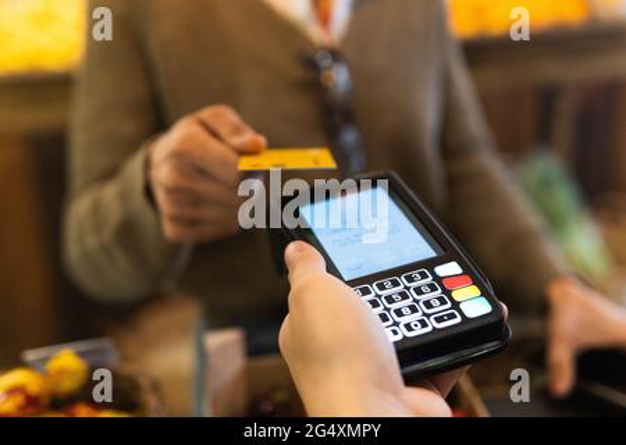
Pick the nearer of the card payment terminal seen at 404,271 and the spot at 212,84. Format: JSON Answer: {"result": "card payment terminal seen at 404,271"}
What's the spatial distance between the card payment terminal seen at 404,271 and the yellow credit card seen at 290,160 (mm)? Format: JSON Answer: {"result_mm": 129}
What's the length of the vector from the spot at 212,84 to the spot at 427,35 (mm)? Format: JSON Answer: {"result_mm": 237}
